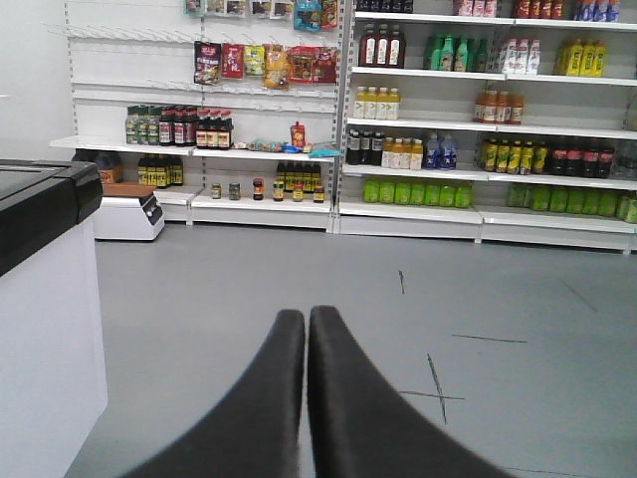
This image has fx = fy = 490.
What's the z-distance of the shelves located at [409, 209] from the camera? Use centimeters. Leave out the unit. 311.3
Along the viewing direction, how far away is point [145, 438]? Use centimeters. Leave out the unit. 135.8
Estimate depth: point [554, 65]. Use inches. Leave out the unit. 119.9
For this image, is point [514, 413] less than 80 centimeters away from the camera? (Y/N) N
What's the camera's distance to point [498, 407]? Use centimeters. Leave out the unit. 158.5
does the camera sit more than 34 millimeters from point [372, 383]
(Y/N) Y
